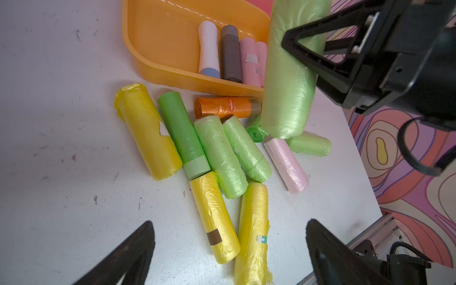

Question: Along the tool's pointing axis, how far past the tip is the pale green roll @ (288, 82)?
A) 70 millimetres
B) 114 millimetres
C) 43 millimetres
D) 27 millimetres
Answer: B

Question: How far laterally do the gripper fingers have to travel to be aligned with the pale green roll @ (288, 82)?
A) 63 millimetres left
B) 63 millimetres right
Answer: B

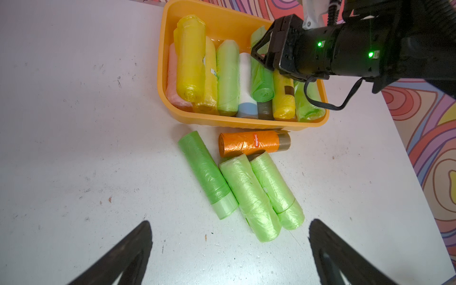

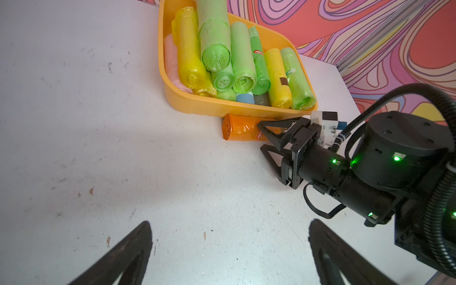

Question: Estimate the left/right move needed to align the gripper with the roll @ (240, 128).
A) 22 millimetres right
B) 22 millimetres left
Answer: A

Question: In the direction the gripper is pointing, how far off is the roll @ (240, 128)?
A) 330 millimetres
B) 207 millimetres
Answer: B

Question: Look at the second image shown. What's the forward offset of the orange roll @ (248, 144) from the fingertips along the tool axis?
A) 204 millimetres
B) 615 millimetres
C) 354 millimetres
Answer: A

